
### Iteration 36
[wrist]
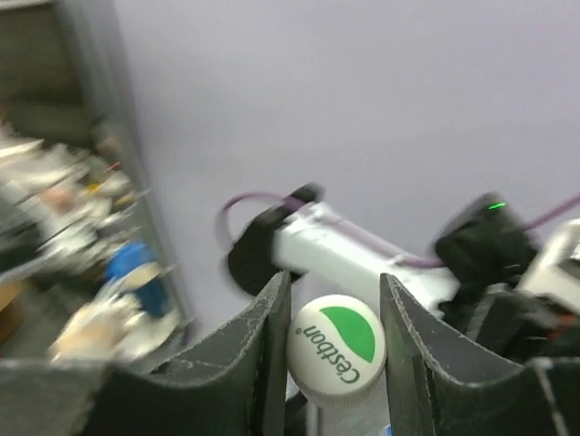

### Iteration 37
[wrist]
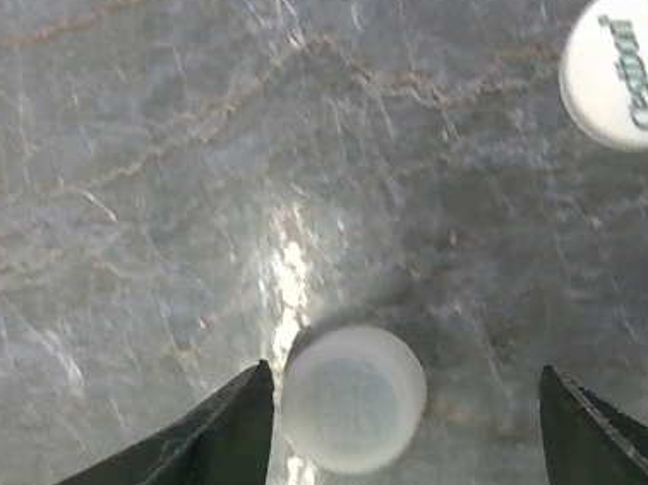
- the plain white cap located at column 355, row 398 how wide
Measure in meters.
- 0.033 metres
